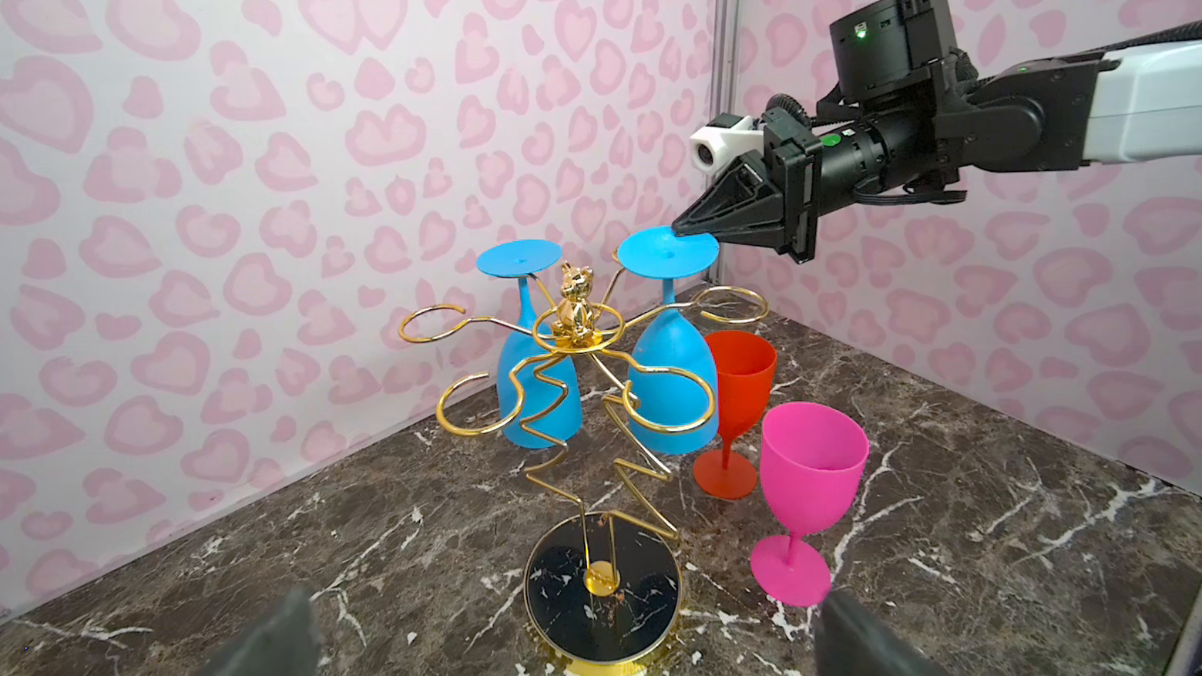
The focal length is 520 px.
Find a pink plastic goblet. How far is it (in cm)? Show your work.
Position in the image: (813, 442)
Edge pixels: (801, 606), (818, 404)
Span in pixels = sqrt((818 - 801)^2 + (606 - 404)^2) = 203 px
True span ≈ 18.7 cm
Depth = focal length * true span / span in pixels = 520 * 18.7 / 203 = 47.9 cm
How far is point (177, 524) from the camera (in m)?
0.66
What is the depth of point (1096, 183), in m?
0.60
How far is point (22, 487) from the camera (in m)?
0.56
